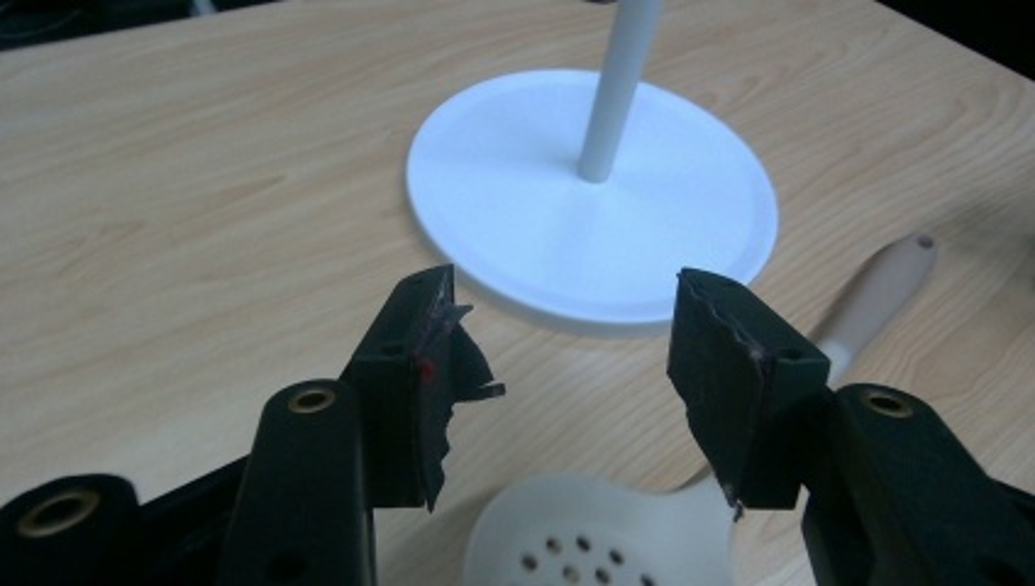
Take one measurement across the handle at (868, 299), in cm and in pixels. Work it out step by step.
Actual span: about 2.5 cm
Opposite edges: (850, 284), (889, 318)
Apparent span = sqrt((889 - 850)^2 + (318 - 284)^2) = 52 px
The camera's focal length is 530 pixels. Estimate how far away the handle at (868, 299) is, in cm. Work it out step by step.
Distance = focal length * actual span / apparent span = 530 * 2.5 / 52 = 25.5 cm
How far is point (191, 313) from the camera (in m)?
0.24
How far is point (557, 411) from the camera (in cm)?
22.6
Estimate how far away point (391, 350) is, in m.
0.08
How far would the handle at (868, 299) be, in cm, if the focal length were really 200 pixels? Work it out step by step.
Distance = focal length * actual span / apparent span = 200 * 2.5 / 52 = 9.6 cm
